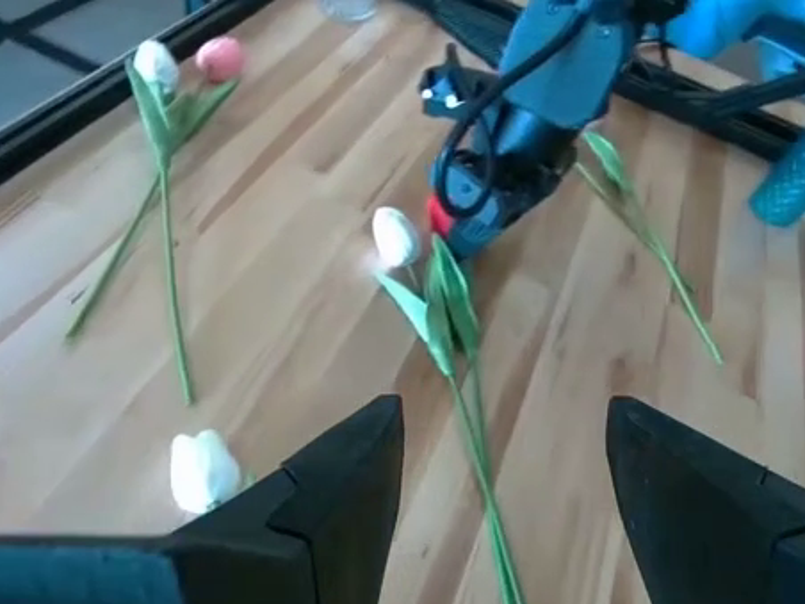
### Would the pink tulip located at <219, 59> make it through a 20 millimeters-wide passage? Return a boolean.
false

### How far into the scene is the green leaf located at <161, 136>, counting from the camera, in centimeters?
Estimated at 45.3 centimeters.

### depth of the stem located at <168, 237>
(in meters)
Looks like 0.419 meters.

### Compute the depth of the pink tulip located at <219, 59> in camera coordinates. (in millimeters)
It's 517 millimeters away.

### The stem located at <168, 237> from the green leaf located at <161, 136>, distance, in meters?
It's about 0.095 meters.

